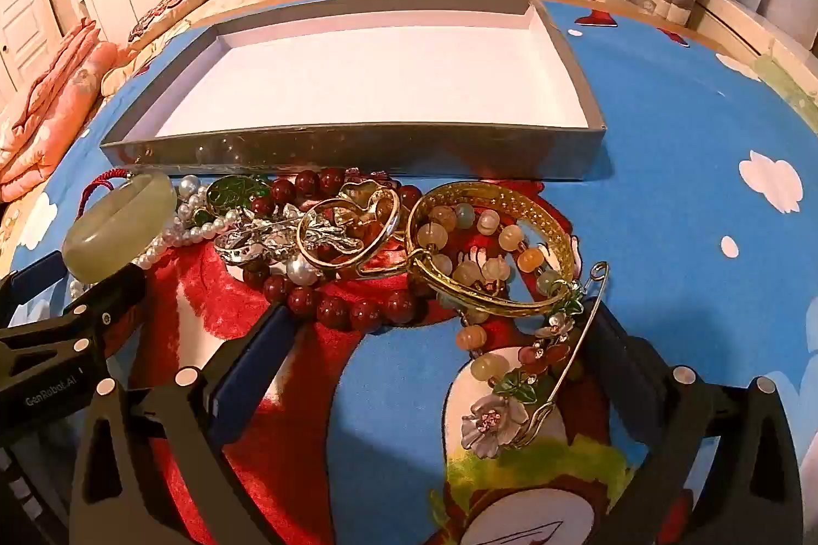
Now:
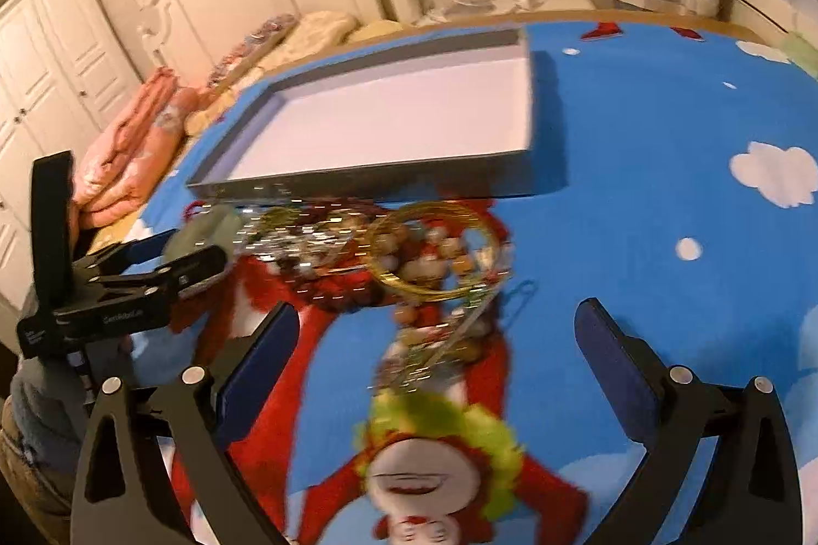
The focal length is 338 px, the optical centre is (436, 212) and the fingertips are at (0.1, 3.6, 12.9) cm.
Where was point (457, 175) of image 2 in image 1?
[493, 148]
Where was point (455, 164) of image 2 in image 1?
[503, 134]
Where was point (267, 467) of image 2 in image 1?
out of view
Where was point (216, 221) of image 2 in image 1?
[137, 190]
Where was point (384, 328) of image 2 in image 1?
[441, 356]
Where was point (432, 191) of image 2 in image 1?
[461, 166]
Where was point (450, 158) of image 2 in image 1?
[505, 126]
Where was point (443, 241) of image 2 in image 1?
[500, 233]
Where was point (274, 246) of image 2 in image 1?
[241, 237]
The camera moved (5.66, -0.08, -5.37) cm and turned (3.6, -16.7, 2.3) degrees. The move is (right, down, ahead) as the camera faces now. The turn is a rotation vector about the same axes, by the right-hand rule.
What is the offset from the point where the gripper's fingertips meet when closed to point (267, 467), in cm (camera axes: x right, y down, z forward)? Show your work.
Same point in image 1: out of view, so can't triangulate
Depth ≈ 11.2 cm
Right of the camera ≈ -8.1 cm
Down from the camera ≈ 12.3 cm
From the fingertips = (right, down, depth) − fingertips = (-8.1, 12.3, 11.2) − (0.1, 3.6, 12.9) = (-8.2, 8.7, -1.7) cm
Between the fingers? no
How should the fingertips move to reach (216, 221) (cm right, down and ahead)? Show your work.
Same point in image 1: (137, 190)
Lens distortion: too large to triangulate
Depth ≈ 21.2 cm
Right of the camera ≈ -16.3 cm
Down from the camera ≈ 0.7 cm
From the fingertips = (right, down, depth) − fingertips = (-16.3, 0.7, 21.2) − (0.1, 3.6, 12.9) = (-16.4, -2.9, 8.3) cm
Between the fingers? no
